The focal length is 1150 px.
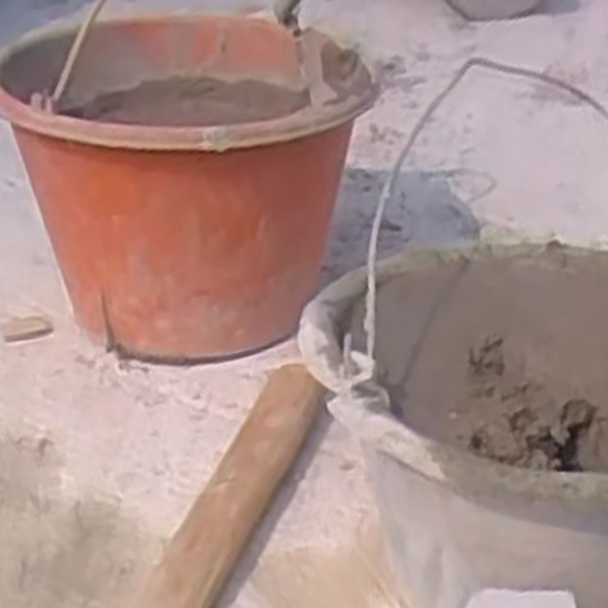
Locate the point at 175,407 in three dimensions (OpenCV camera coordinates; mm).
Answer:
(-93, 75, 855)

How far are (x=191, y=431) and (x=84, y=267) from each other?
5.55 inches

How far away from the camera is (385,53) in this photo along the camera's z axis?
140.0 centimetres

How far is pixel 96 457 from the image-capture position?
80.8 centimetres

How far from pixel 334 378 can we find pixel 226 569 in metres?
0.16

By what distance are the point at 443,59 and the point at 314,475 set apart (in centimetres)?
84.3

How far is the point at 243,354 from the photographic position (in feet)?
2.97

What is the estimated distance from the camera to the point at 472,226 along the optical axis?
1104 mm

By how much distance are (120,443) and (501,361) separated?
1.004ft

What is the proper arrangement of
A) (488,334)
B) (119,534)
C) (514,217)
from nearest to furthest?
(488,334) < (119,534) < (514,217)

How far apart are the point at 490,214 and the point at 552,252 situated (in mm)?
418

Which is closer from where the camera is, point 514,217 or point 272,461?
point 272,461

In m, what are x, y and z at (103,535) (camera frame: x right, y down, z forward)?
(-0.123, 0.144, 0.735)

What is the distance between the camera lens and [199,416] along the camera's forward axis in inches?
33.32

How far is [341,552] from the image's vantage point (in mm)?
717

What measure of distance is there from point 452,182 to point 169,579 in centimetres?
62.2

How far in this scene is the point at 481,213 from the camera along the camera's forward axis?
1.12 meters

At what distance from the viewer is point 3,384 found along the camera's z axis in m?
0.88

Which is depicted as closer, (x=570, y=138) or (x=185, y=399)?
(x=185, y=399)

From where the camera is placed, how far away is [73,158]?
791 millimetres

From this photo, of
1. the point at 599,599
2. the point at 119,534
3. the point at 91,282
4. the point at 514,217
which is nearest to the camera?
the point at 599,599

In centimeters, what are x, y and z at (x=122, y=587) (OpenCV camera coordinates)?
(-10.5, 16.6, 69.0)

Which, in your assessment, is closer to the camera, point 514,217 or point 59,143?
point 59,143
